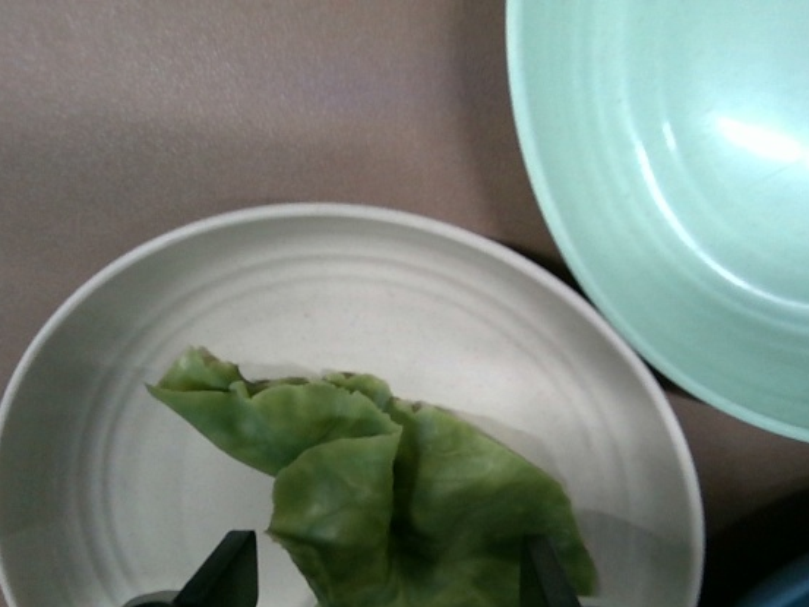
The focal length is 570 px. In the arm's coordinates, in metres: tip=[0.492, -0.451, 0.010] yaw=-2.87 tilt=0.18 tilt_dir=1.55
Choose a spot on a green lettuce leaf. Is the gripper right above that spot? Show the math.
Green lettuce leaf: pixel (420, 549)
Spot straight below the gripper: (388, 571)
Gap right in the picture ≈ 0.009 m
Gap up in the picture ≈ 0.008 m
Picture right, in the arm's axes = (cos(yaw), sin(yaw)) = (cos(-2.87), sin(-2.87)) = (-0.963, -0.268)
Picture up, in the arm's axes = (-sin(yaw), cos(yaw)) = (0.268, -0.963)
Move = gap right × picture right + gap up × picture up = 0.009 × (-0.963, -0.268) + 0.008 × (0.268, -0.963) = (-0.007, -0.010) m
Target = tip + move = (0.492, -0.451) + (-0.007, -0.010) = (0.485, -0.461) m
Length of the move = √((-0.007)² + (-0.010)²) = 0.012 m
Lined up (within 0.02 m)? 0.012 < 0.02, so yes
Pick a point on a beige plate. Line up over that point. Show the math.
Beige plate: pixel (98, 353)
Spot straight below the gripper: (388, 571)
Gap right in the picture ≈ -0.075 m
Gap up in the picture ≈ 0.067 m
Picture right, in the arm's axes = (cos(yaw), sin(yaw)) = (cos(-2.87), sin(-2.87)) = (-0.963, -0.268)
Picture up, in the arm's axes = (-sin(yaw), cos(yaw)) = (0.268, -0.963)
Move = gap right × picture right + gap up × picture up = -0.075 × (-0.963, -0.268) + 0.067 × (0.268, -0.963) = (0.090, -0.044) m
Target = tip + move = (0.492, -0.451) + (0.090, -0.044) = (0.582, -0.495) m
Length of the move = √(0.090² + (-0.044)²) = 0.100 m
Lined up before moving (within 0.02 m)? 0.100 ≥ 0.02, so no
